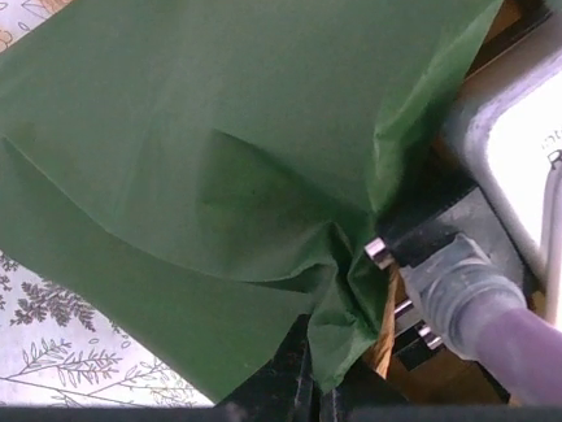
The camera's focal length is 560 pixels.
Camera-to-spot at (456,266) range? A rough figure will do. 75mm.
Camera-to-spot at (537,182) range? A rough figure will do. 71mm.
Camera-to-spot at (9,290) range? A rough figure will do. 295mm.
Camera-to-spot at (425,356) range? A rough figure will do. 139mm.
